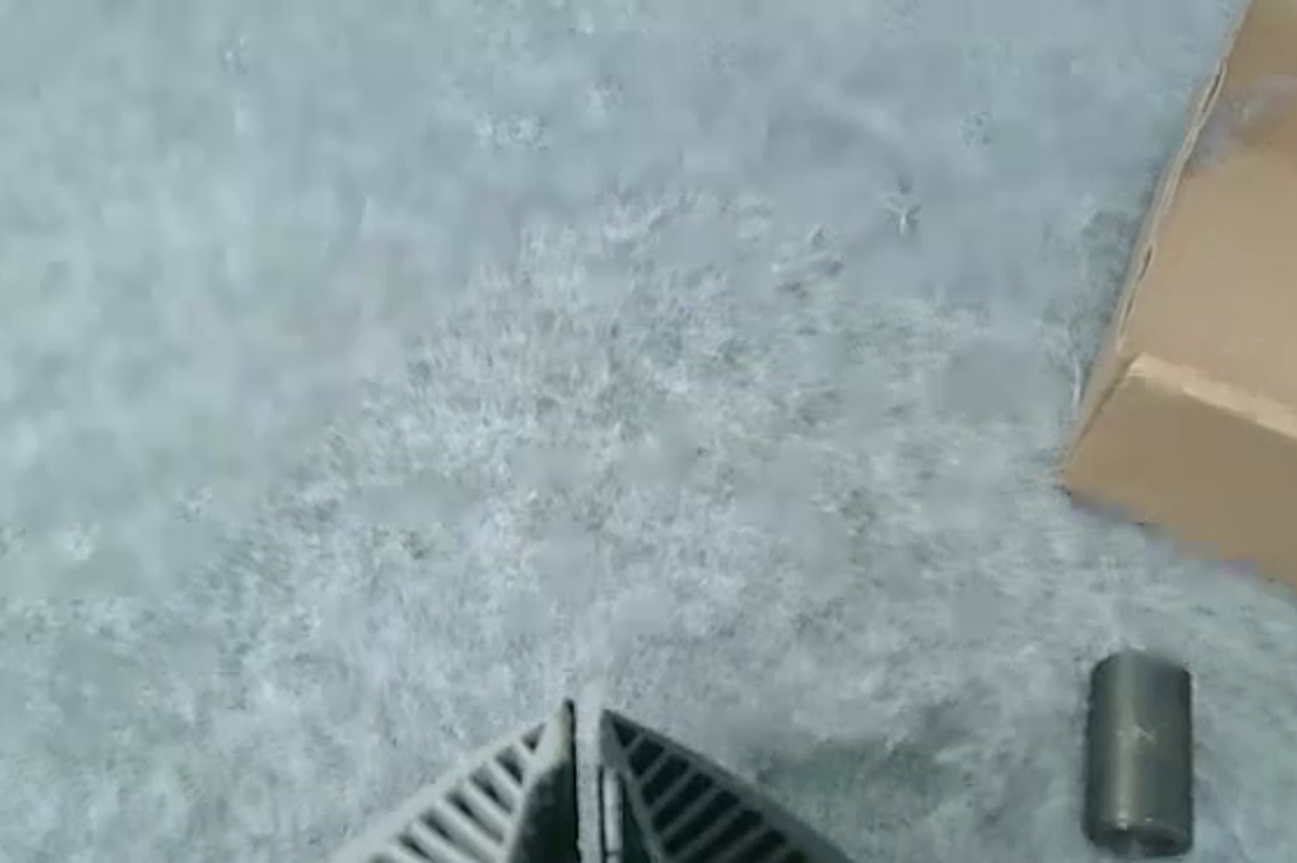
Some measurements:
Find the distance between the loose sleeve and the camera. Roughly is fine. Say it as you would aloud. Nineteen centimetres.
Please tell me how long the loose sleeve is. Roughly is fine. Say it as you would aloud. Four centimetres.
